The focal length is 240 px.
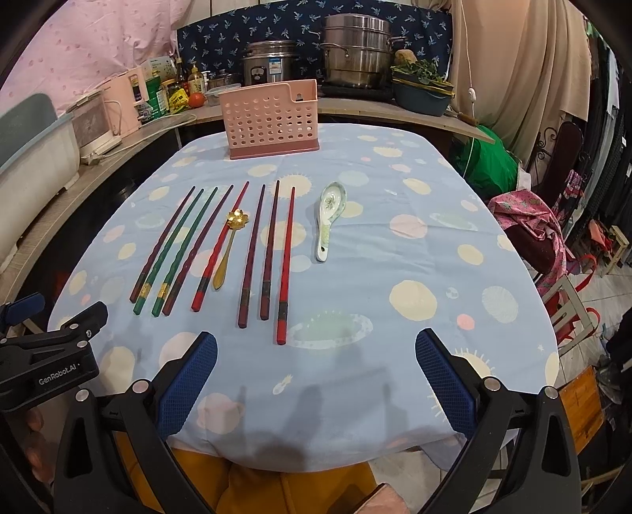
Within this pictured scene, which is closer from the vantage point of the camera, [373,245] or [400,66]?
[373,245]

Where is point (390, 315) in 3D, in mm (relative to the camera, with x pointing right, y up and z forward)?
(65, -44, 209)

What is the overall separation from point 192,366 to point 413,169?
0.443 meters

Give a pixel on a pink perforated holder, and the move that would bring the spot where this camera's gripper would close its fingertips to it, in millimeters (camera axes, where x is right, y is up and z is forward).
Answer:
[270, 119], offset (-91, 314, 269)

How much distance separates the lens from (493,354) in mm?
172

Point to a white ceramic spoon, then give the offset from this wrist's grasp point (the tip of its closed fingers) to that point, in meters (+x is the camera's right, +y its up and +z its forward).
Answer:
[330, 218], offset (0.015, 0.096, 0.171)

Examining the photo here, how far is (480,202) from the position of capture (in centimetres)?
34.2

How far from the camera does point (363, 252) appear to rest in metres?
0.261

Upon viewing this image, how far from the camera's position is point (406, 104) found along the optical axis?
2.274 ft

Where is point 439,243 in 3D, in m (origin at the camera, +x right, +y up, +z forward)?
(0.147, 0.027, 0.269)

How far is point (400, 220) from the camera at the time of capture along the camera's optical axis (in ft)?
0.974

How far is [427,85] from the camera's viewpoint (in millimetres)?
581

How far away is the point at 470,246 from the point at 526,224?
2.674ft

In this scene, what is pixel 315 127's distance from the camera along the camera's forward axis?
42.7 cm

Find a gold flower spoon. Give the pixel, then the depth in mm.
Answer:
[228,245], 275 mm

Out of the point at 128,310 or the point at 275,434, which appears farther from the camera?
the point at 128,310

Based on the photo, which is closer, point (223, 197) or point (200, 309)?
point (200, 309)

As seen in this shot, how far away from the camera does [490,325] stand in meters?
0.192

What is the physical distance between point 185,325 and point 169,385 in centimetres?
15.5

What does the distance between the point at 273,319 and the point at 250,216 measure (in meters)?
0.160
